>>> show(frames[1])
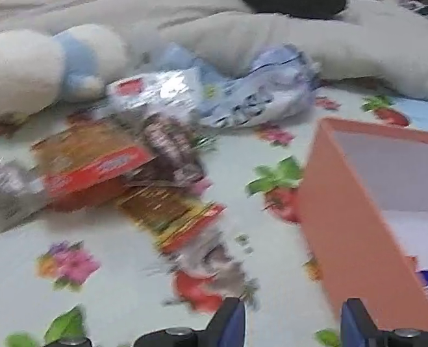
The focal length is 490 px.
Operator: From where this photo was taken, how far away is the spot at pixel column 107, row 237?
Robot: 17.9 inches
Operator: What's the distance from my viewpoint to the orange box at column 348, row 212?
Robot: 16.2 inches
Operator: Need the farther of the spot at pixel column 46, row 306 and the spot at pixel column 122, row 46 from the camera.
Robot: the spot at pixel column 122, row 46
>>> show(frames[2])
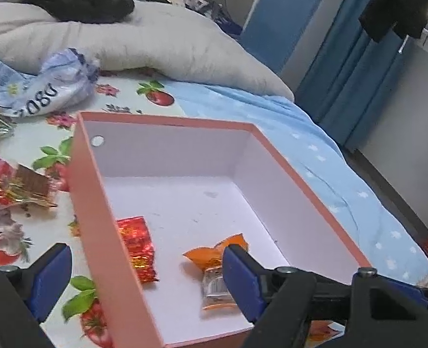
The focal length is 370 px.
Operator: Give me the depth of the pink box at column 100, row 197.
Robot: 14.5 inches
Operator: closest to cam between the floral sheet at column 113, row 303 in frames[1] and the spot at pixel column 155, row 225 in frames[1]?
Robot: the floral sheet at column 113, row 303 in frames[1]
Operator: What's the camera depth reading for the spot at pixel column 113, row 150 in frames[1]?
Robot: 19.4 inches
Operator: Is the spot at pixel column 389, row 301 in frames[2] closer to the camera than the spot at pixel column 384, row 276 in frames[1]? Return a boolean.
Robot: true
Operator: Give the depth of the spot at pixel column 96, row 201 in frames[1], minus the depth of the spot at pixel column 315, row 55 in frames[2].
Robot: -78.7 inches
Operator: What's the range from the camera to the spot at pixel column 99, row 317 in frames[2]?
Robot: 14.5 inches
